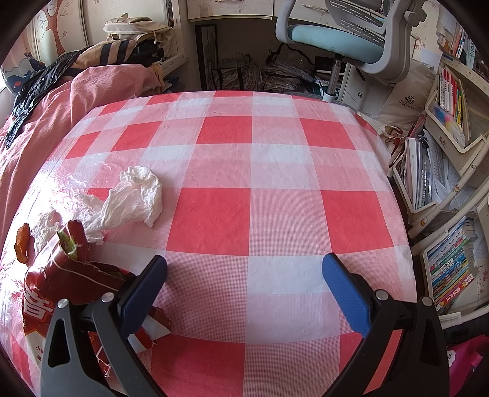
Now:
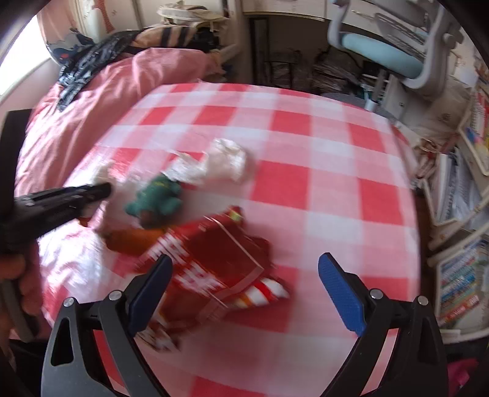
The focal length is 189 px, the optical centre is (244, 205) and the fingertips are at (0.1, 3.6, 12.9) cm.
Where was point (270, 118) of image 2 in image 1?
[199, 128]
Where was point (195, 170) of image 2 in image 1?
[95, 220]
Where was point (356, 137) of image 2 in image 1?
[313, 135]
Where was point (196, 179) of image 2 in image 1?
[95, 232]
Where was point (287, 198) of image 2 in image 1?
[217, 241]
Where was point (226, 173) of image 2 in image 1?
[134, 214]
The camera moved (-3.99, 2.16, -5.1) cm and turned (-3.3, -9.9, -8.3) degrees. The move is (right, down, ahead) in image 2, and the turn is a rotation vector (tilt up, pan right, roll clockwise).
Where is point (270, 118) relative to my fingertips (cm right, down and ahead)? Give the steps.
Same point in image 1: (199, 128)
Lens distortion: too large to triangulate
Depth ≈ 24.2 cm
Right of the camera ≈ 3.7 cm
Down from the camera ≈ -12.2 cm
From the fingertips = (right, down, depth) - fingertips = (3.7, -12.2, 24.2) - (0.1, 3.6, 12.9) = (3.6, -15.8, 11.3) cm
Between the fingers? no
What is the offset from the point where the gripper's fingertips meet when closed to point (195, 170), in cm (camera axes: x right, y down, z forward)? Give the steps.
Same point in image 1: (95, 220)
Lens distortion: too large to triangulate
Depth ≈ 16.8 cm
Right of the camera ≈ -4.5 cm
Down from the camera ≈ -3.2 cm
From the fingertips = (right, down, depth) - fingertips = (-4.5, -3.2, 16.8) - (0.1, 3.6, 12.9) = (-4.6, -6.8, 3.9) cm
Between the fingers? no
